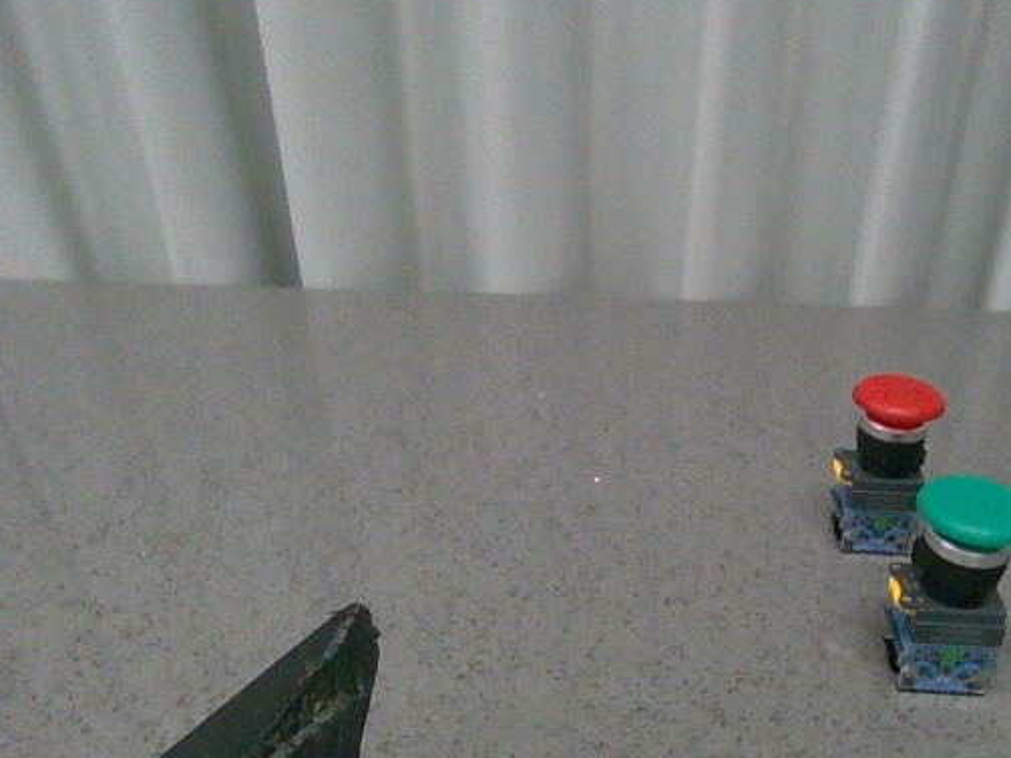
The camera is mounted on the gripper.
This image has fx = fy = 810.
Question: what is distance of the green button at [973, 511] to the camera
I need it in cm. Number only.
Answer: 25.9

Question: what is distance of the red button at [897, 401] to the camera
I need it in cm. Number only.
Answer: 33.8

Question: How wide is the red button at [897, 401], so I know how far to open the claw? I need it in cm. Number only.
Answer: 3.6

